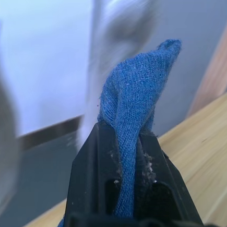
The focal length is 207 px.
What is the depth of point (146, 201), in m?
0.063
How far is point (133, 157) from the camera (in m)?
0.069
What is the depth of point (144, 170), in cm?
6.4
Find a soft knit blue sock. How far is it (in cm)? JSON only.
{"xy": [135, 103], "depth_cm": 7.7}
